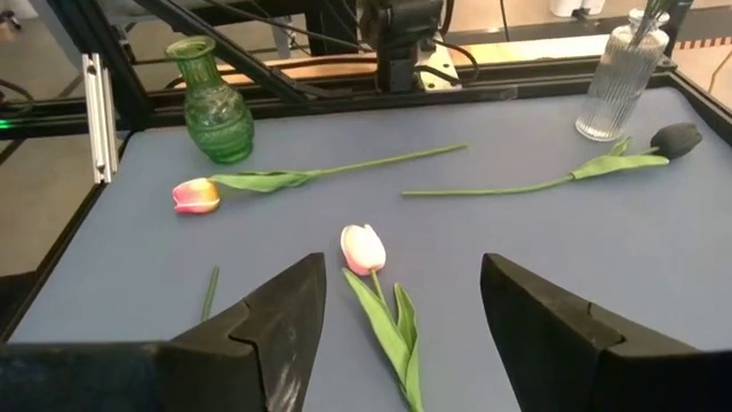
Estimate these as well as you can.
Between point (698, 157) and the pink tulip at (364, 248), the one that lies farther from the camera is point (698, 157).
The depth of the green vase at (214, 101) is forty centimetres.
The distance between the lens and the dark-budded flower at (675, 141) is thirty-nine centimetres.
